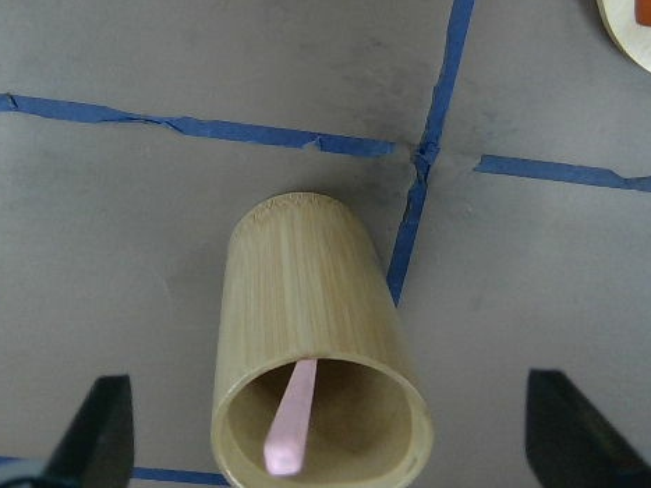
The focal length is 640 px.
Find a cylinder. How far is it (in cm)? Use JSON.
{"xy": [304, 292], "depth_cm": 25.4}
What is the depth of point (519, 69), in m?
0.316
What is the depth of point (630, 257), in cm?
35.9
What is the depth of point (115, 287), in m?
0.356
